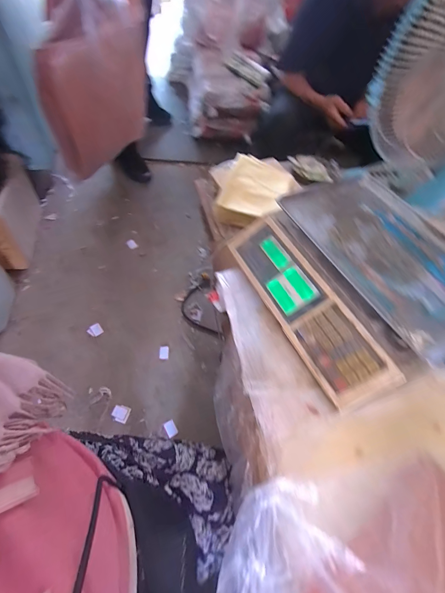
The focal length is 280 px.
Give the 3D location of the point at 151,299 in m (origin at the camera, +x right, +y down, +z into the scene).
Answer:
(-0.272, 0.007, 1.019)

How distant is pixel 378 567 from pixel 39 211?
1.333 meters

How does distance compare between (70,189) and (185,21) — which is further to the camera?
(185,21)

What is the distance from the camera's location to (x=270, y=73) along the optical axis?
134.8cm

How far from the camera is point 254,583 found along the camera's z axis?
0.320m

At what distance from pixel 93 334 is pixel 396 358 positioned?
85.1cm

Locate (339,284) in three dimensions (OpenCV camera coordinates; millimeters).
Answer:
(176, -22, 452)

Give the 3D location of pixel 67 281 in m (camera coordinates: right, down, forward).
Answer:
(-0.590, -0.061, 0.997)

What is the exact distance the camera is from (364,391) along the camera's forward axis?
1.351 feet

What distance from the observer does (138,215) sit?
1169 millimetres

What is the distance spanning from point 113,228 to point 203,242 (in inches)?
15.49

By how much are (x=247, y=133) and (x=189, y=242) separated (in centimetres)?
76.7

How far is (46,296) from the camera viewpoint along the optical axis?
0.945 m

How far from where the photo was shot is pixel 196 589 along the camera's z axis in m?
0.422

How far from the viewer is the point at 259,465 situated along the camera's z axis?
0.410 m

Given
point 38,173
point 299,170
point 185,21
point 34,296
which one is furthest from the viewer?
point 185,21

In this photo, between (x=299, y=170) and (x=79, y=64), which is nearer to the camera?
(x=79, y=64)

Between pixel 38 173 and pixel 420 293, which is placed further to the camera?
pixel 38 173

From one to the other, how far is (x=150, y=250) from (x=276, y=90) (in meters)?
1.004

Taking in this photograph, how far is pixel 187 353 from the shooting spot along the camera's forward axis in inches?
37.54

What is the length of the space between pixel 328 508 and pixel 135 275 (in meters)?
0.895

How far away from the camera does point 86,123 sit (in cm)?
46.4

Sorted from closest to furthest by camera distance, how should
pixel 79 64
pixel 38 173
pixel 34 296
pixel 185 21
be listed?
pixel 79 64, pixel 34 296, pixel 38 173, pixel 185 21
